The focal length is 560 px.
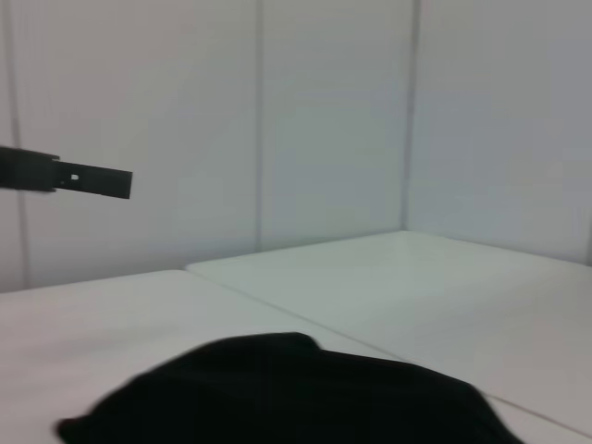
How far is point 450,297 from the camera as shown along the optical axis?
0.791 metres

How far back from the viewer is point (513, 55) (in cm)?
105.1

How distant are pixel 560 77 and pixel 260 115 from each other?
0.531 m

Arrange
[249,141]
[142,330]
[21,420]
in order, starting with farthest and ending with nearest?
[249,141]
[142,330]
[21,420]

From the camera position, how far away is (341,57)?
1093mm

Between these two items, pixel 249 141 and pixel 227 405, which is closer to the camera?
pixel 227 405

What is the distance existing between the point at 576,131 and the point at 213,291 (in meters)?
0.681

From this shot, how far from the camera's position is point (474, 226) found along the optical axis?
1149 millimetres

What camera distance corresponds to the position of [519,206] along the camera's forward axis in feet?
3.522

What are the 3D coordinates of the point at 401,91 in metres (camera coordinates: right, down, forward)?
(0.213, -0.283, 1.202)

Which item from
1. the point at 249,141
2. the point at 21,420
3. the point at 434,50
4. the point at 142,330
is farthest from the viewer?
the point at 434,50

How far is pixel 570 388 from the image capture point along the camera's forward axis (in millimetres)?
517

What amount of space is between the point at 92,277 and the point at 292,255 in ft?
1.120

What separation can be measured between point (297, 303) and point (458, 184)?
571mm

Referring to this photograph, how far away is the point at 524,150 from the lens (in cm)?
105.3

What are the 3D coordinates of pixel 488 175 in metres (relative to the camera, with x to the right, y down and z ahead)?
(0.369, -0.095, 1.115)

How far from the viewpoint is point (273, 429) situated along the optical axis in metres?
0.414

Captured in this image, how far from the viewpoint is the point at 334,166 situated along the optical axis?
1.131 meters

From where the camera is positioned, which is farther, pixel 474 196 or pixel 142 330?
pixel 474 196

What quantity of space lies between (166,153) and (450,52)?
615 millimetres

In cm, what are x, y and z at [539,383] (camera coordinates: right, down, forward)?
(22.1, 14.9, 52.6)

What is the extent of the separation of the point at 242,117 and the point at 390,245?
1.296 ft

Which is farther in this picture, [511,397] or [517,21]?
[517,21]
